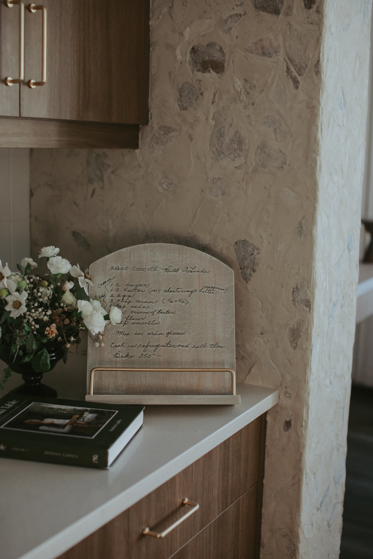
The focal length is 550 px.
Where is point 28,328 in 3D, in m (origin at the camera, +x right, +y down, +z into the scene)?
(-0.34, 0.11, 1.21)

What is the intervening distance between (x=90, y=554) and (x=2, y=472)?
0.22 m

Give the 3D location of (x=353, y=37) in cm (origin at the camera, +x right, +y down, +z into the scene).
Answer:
(41, -60, 138)

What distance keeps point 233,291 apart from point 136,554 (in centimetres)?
62

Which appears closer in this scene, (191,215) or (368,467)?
(191,215)

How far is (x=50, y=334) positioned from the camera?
4.01 ft

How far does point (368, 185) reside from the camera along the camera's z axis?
3.65 meters

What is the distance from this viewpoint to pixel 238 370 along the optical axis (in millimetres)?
1470

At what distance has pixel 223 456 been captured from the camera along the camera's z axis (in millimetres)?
1266

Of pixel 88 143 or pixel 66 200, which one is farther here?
pixel 66 200

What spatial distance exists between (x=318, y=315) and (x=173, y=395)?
40cm

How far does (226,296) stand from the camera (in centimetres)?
137

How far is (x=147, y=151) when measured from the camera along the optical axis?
4.99 ft

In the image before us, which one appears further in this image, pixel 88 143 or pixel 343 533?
pixel 343 533

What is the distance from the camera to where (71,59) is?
4.10 ft

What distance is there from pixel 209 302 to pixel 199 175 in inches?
13.3

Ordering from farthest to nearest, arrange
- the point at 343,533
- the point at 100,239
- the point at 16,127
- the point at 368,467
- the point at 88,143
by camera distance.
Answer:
the point at 368,467 → the point at 343,533 → the point at 100,239 → the point at 88,143 → the point at 16,127

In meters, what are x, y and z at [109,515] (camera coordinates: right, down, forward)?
(-0.13, 0.39, 0.93)

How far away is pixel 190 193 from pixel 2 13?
2.02 ft

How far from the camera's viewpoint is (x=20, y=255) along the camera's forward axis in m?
1.76

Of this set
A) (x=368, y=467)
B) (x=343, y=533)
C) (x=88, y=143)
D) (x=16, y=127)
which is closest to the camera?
(x=16, y=127)

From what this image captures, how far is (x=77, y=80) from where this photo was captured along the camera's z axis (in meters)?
1.27

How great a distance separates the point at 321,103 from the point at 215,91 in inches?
10.9
